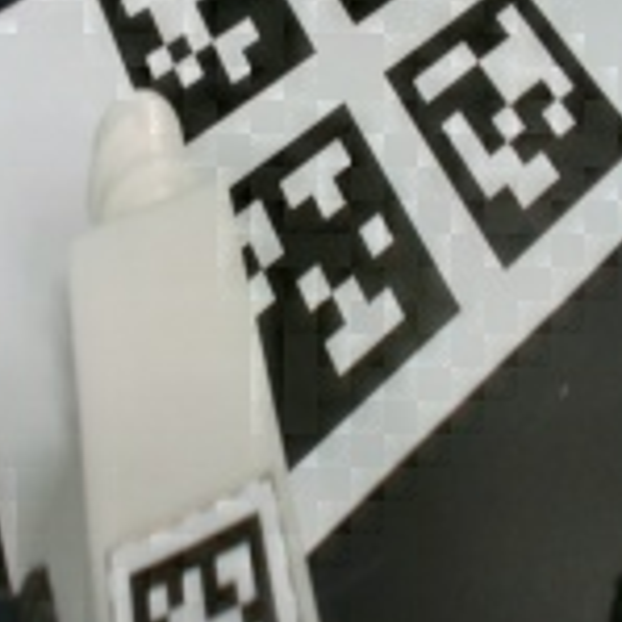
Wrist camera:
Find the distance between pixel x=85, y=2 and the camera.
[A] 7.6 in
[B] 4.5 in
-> A
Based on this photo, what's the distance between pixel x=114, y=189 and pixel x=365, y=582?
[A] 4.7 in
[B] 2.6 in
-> B
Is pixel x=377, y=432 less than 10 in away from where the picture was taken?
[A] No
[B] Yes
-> B
